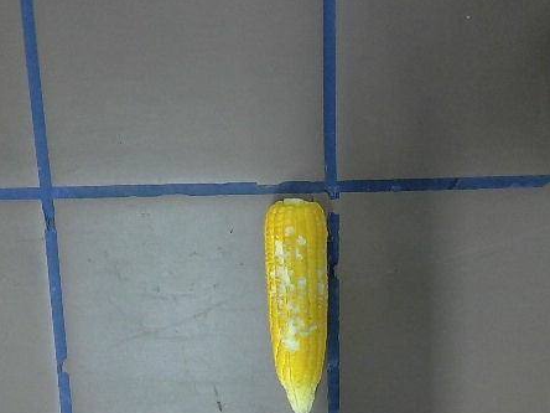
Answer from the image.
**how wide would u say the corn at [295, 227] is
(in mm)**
45

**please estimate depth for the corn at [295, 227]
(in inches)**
17.0

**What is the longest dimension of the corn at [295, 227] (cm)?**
17.8

